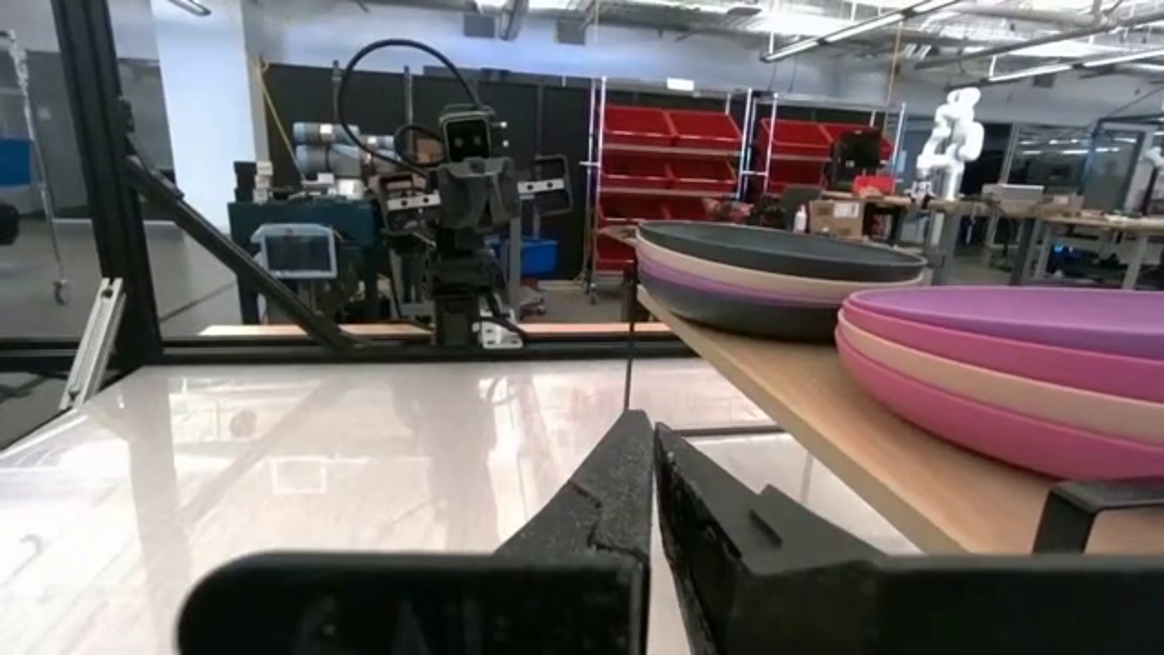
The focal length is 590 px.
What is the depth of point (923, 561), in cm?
3.5
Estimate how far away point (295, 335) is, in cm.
73.6
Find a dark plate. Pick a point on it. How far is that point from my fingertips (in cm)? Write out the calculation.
Where the fingertips would meet: at (641, 430), depth ≈ 10.9 cm
Dark plate: at (862, 266), depth ≈ 32.7 cm
Ahead = object depth − fingertip depth = 32.7 − 10.9 = 21.8 cm
Right of the fingertips ≈ 14.5 cm
Down from the fingertips ≈ -5.4 cm
Distance = √(ahead² + right² + down²) = √(21.8² + 14.5² + (-5.4)²) = 26.7 cm
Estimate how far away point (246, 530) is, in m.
0.386
